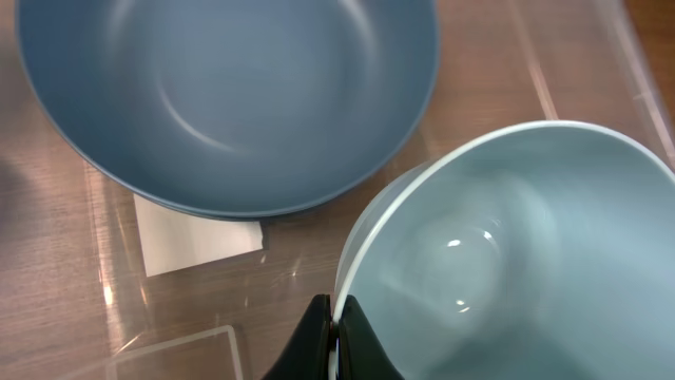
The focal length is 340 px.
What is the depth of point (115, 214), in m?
0.210
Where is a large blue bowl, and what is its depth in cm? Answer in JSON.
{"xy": [237, 103], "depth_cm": 21.6}
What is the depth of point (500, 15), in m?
0.304
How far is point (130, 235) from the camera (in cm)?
20.9
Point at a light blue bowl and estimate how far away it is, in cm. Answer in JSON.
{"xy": [507, 267], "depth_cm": 15.1}
